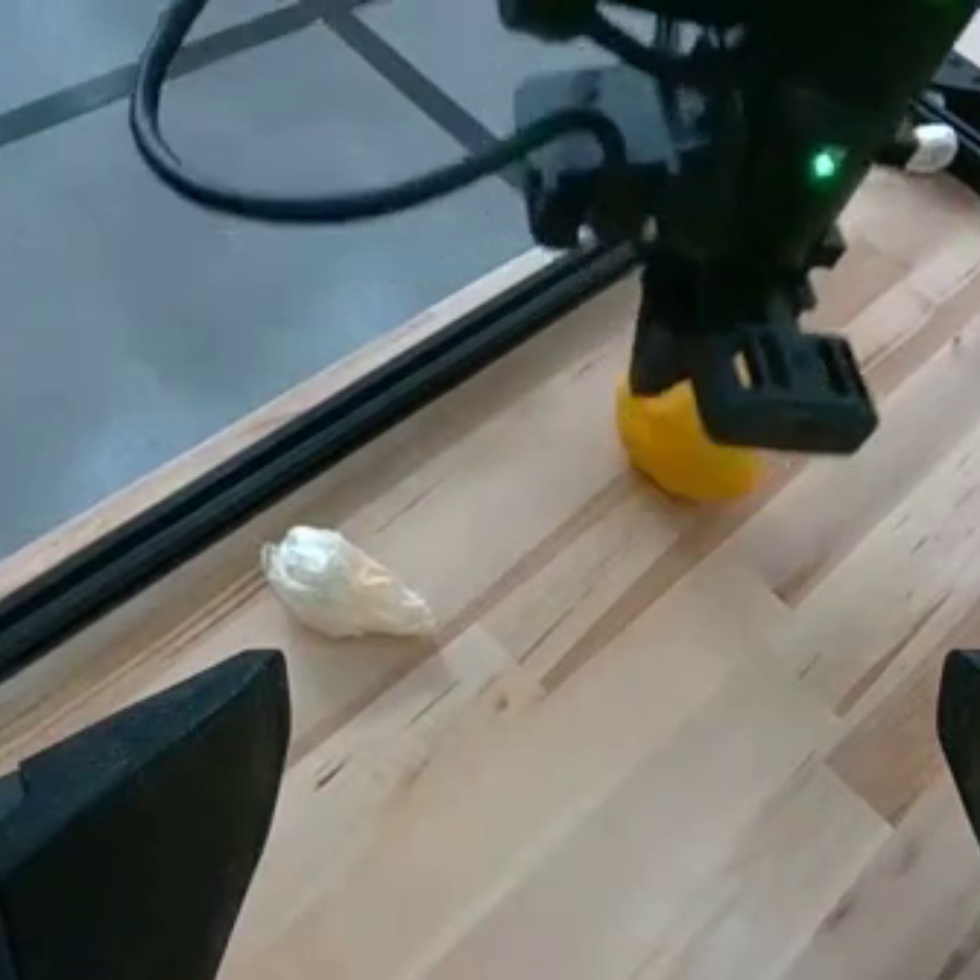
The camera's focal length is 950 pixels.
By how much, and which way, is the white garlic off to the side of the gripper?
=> 8.3 centimetres left.
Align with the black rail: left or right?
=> Left.
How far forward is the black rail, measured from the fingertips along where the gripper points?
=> 31.3 centimetres.
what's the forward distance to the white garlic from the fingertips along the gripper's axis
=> 23.7 centimetres.
